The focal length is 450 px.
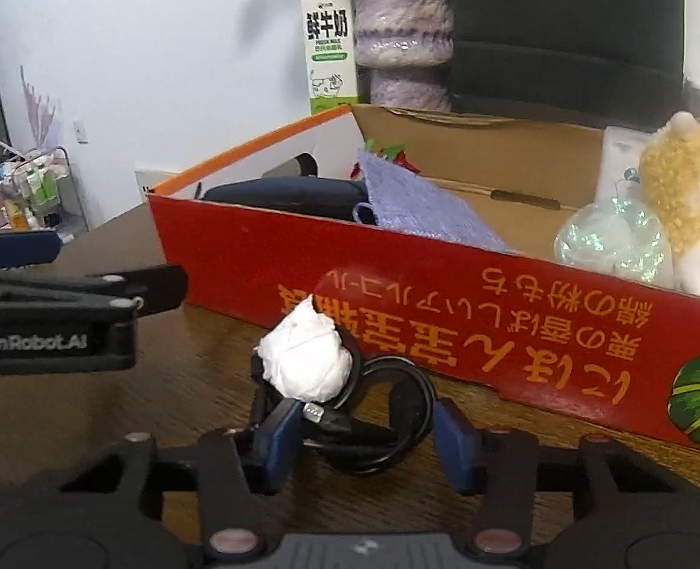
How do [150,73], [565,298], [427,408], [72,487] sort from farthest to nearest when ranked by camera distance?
[150,73], [427,408], [565,298], [72,487]

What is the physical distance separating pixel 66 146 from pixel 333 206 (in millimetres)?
1725

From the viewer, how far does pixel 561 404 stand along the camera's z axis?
162 millimetres

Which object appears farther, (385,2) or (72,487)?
(385,2)

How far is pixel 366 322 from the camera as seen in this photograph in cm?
19.0

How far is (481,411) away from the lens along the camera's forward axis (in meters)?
0.175

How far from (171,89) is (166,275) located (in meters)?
0.968

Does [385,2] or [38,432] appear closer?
[38,432]

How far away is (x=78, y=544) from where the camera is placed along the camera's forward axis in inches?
1.84

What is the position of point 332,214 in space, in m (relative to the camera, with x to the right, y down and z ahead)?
(-0.009, -0.036, 0.228)

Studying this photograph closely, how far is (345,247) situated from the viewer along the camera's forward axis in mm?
171

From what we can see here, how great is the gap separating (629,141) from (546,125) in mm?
89

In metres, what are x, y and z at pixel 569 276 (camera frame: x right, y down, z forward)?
(0.070, -0.003, 0.131)

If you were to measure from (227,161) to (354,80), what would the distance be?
370 mm

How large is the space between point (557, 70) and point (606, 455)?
446 mm

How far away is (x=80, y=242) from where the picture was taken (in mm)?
373

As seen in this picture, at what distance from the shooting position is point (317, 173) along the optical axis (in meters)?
0.343

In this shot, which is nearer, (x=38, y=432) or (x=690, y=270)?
(x=690, y=270)

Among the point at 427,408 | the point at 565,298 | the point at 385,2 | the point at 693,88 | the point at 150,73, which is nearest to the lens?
the point at 565,298

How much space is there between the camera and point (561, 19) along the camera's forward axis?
14.46 inches

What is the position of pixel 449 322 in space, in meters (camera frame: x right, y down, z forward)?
(0.038, 0.014, 0.167)

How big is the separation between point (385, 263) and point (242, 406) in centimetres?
8.9

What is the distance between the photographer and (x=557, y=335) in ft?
0.478
